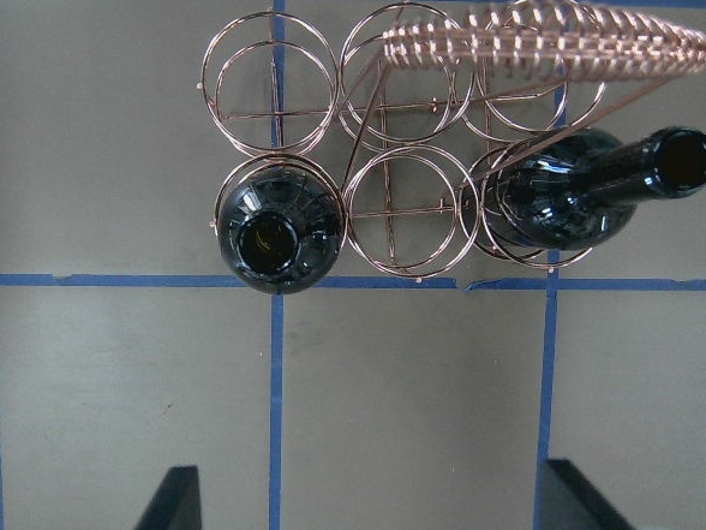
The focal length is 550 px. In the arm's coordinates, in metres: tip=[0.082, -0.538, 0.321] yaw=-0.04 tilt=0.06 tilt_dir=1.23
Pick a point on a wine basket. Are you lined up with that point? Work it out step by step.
Wine basket: at (515, 39)
Going straight down, the gripper lands at: (333, 323)
Error right in the image ≈ 0.039 m
Error up in the image ≈ 0.119 m
Image right, in the arm's axes = (cos(yaw), sin(yaw)) = (cos(-0.04), sin(-0.04)) = (0.999, -0.040)
Image up, in the arm's axes = (-sin(yaw), cos(yaw)) = (0.040, 0.999)
Move = error right × image right + error up × image up = 0.039 × (0.999, -0.040) + 0.119 × (0.040, 0.999) = (0.044, 0.117) m
Goal = tip + move = (0.082, -0.538) + (0.044, 0.117) = (0.126, -0.421) m
Length of the move = √(0.044² + 0.117²) = 0.125 m
Lined up (within 0.02 m)? 0.125 ≥ 0.02, so no
